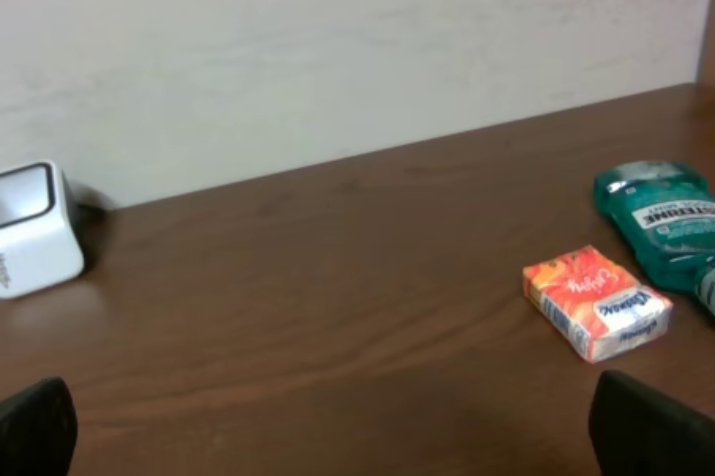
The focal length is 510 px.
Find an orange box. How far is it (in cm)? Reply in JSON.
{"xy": [606, 311], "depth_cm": 29.7}
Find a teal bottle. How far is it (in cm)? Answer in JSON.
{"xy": [704, 252], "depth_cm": 31.5}
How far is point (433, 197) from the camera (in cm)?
49.4
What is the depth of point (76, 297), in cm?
45.4
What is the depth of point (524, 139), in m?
0.568
